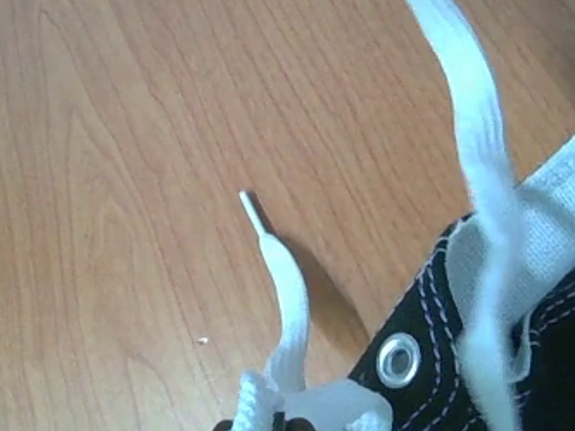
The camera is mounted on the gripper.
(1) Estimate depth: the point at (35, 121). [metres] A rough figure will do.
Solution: 0.28 metres
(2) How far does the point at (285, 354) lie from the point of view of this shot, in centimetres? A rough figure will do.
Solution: 19 centimetres
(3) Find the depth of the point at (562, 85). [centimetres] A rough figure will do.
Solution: 19 centimetres
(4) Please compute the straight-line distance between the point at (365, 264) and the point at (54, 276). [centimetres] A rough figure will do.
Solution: 12 centimetres
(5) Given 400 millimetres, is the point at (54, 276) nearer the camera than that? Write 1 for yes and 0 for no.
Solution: 1
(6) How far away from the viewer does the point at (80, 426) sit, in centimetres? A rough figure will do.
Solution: 22 centimetres
